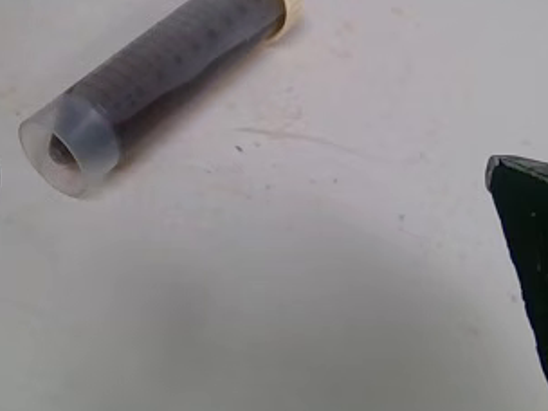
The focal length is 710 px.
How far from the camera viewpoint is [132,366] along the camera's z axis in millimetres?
174

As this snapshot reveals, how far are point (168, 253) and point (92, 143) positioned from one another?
0.127 ft

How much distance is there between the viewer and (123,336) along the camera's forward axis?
18.0cm

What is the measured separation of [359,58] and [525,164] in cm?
18.8

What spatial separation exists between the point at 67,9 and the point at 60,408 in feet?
0.514

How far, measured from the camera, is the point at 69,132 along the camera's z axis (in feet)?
0.660

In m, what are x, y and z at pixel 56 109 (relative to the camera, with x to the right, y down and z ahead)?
(-0.064, -0.029, 0.204)

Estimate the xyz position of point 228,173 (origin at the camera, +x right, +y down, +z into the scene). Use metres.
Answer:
(-0.015, -0.010, 0.227)

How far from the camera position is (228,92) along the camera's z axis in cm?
25.0

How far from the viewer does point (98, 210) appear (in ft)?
0.674

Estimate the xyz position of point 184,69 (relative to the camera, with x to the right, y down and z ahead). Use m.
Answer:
(-0.029, -0.044, 0.226)

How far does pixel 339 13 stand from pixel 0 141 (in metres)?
0.151

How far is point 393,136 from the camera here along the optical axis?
25.7 centimetres

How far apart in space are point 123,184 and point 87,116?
24mm

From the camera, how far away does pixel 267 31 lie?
0.259 meters

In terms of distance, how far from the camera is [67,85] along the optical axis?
0.766 feet

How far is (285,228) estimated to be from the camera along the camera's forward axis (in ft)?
0.715
